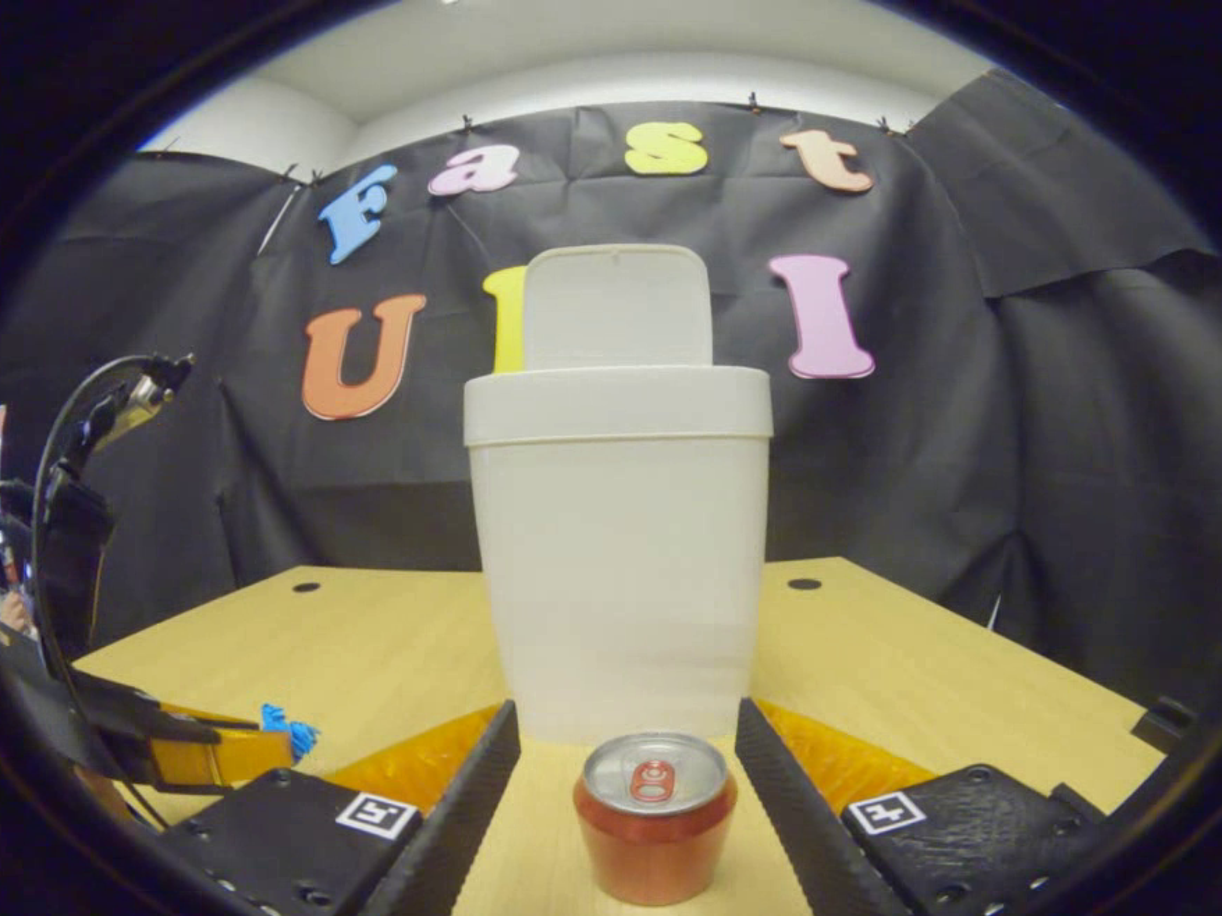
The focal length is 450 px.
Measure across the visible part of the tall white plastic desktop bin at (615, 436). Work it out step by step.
True size: about 18.0 cm
Edges: (475, 502), (766, 484)
Apparent size = sqrt((766 - 475)^2 + (502 - 484)^2) = 292 px
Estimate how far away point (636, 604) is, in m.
0.278
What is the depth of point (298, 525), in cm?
78.6
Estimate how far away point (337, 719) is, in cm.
29.0
